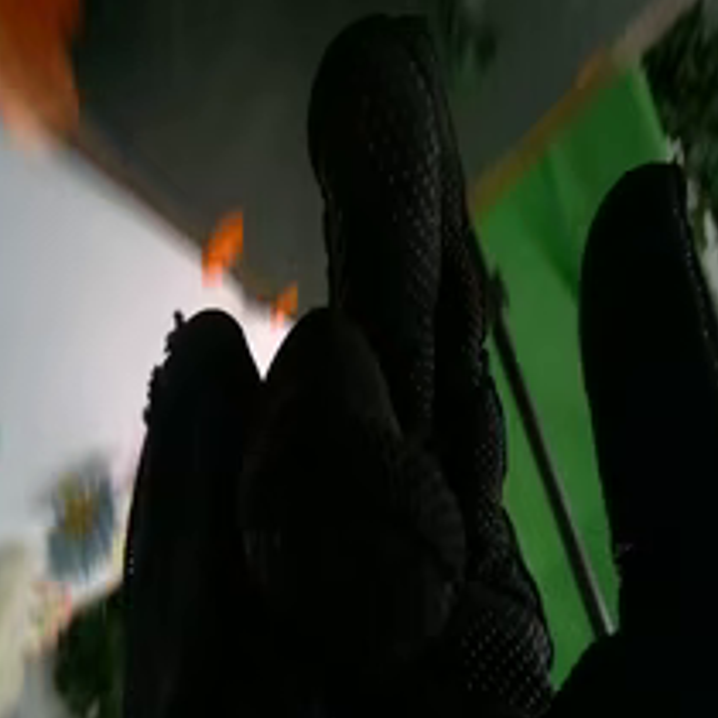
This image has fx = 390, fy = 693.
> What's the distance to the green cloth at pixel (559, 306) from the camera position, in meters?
approx. 1.249 m
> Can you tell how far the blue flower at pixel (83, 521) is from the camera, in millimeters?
approx. 190 mm
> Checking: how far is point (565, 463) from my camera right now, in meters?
approx. 1.237 m
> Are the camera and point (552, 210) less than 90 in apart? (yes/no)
yes
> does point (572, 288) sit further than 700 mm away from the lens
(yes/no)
yes
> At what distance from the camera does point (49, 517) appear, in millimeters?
approx. 198 mm
